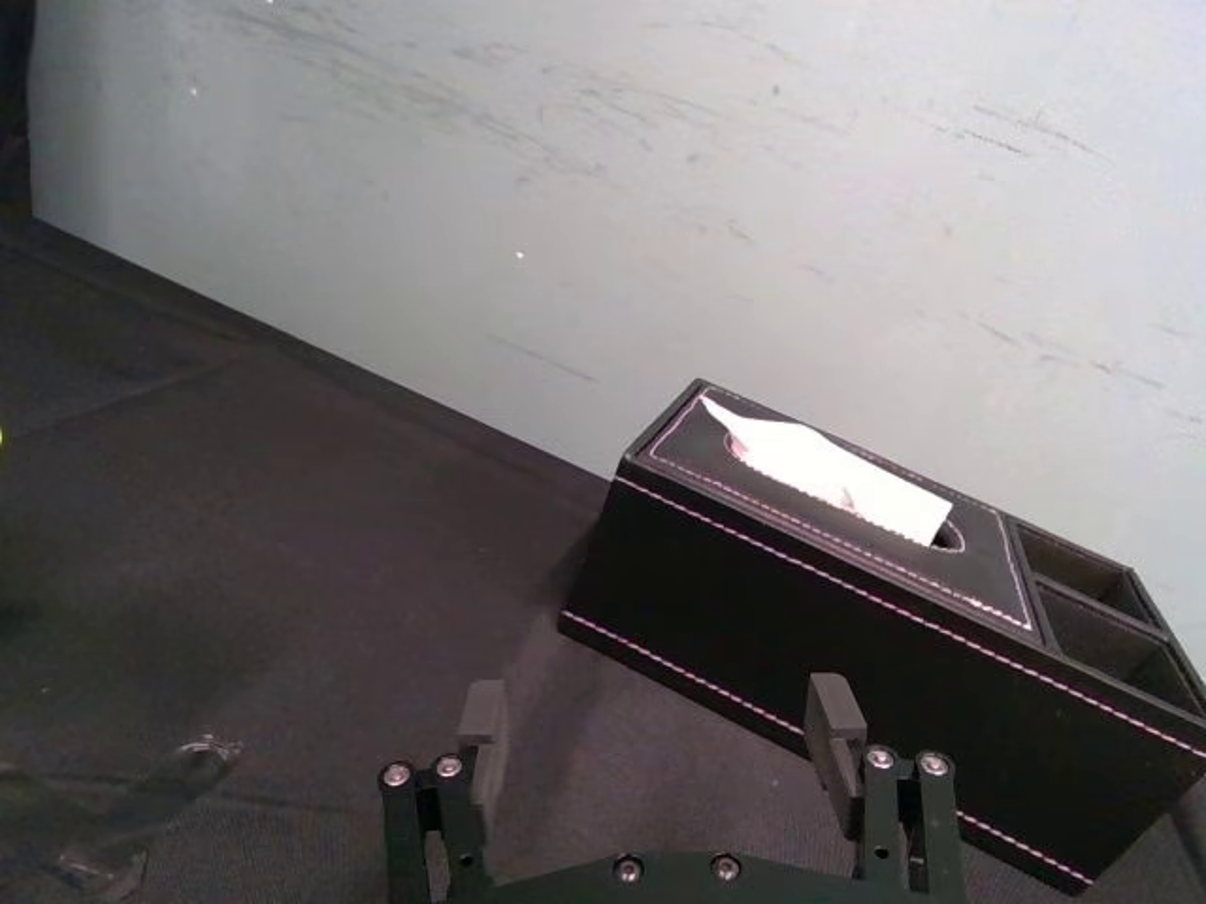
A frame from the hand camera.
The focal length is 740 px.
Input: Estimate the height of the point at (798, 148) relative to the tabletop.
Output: 218 millimeters
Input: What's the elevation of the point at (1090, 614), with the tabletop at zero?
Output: 90 millimeters
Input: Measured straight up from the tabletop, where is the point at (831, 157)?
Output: 220 millimeters
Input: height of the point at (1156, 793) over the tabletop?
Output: 63 millimeters
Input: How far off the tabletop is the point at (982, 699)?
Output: 66 millimeters
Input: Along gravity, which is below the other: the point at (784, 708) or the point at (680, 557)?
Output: the point at (784, 708)
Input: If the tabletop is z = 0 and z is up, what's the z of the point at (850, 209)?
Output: 188 millimeters
